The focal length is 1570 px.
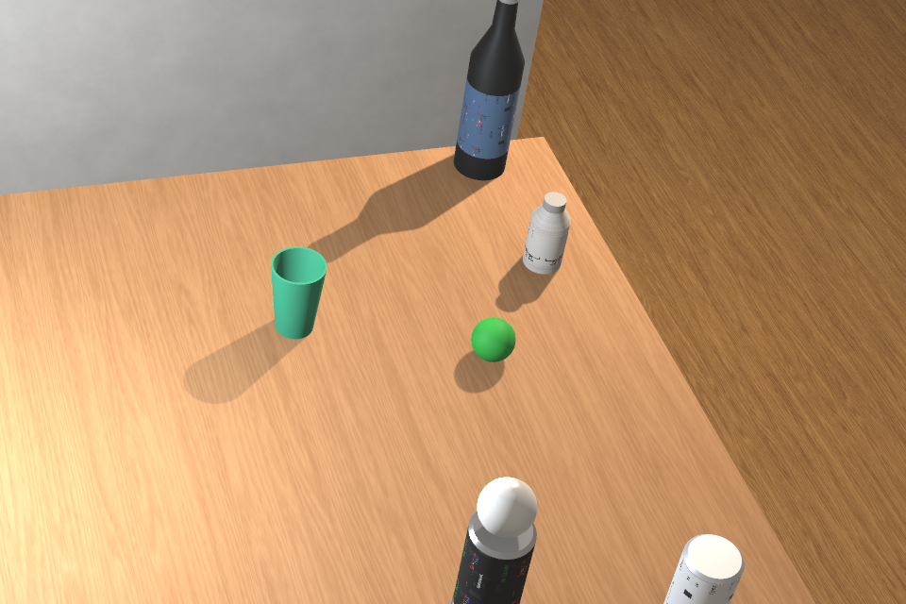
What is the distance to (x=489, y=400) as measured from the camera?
1949 millimetres

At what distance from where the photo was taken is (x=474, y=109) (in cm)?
218.8

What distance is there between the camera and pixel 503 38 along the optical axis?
2.122 metres

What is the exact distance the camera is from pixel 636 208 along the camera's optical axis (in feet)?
11.835

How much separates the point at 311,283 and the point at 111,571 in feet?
1.408

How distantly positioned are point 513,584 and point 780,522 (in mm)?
1575

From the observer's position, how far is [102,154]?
2.256 m

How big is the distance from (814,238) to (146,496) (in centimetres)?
221.3

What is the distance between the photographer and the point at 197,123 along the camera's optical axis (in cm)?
227.3

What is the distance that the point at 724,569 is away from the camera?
164.5 centimetres

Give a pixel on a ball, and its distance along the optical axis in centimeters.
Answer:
(507, 507), 144.6 centimeters

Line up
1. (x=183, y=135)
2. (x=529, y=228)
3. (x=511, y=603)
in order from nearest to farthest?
1. (x=511, y=603)
2. (x=529, y=228)
3. (x=183, y=135)

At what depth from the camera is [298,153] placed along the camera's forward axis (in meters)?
2.373

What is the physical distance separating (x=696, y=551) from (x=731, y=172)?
2210mm

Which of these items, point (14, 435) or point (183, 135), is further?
point (183, 135)

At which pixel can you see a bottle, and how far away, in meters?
(547,235), 2.087 meters

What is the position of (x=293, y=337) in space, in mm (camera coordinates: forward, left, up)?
(1981, 202, -45)

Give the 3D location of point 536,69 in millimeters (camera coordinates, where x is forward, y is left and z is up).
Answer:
(3964, -211, 588)

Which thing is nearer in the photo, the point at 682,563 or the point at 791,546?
the point at 682,563
